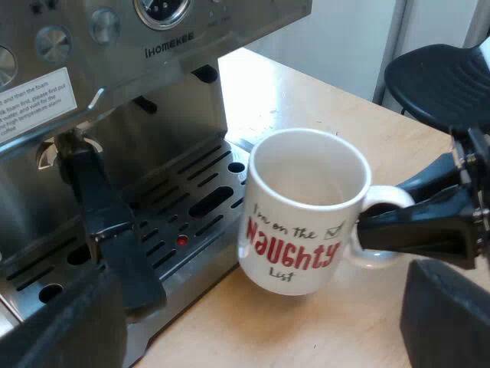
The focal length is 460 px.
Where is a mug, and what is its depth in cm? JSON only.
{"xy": [302, 211], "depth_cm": 28.2}
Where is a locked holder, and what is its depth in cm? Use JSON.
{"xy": [103, 222], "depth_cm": 24.1}
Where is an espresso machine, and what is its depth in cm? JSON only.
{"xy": [153, 69], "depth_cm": 28.2}
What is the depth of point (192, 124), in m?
0.498
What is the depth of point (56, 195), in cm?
39.5
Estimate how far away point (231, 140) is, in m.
0.544
